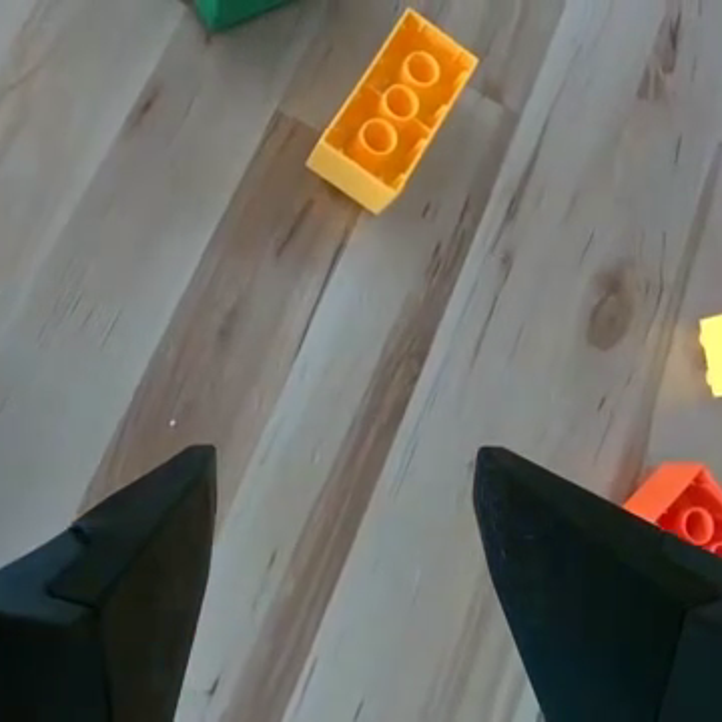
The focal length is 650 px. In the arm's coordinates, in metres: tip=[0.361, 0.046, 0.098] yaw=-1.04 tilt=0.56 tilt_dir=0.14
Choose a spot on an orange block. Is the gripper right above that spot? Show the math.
Orange block: pixel (394, 111)
Where the gripper would land: (252, 478)
Error right in the picture ≈ 0.047 m
Error up in the picture ≈ 0.128 m
Picture right, in the arm's axes = (cos(yaw), sin(yaw)) = (cos(-1.04), sin(-1.04)) = (0.506, -0.862)
Picture up, in the arm's axes = (-sin(yaw), cos(yaw)) = (0.862, 0.506)
Move = error right × picture right + error up × picture up = 0.047 × (0.506, -0.862) + 0.128 × (0.862, 0.506) = (0.134, 0.024) m
Goal = tip + move = (0.361, 0.046) + (0.134, 0.024) = (0.495, 0.070) m
Distance to move = √(0.134² + 0.024²) = 0.136 m
Lined up (within 0.02 m)? 0.136 ≥ 0.02, so no
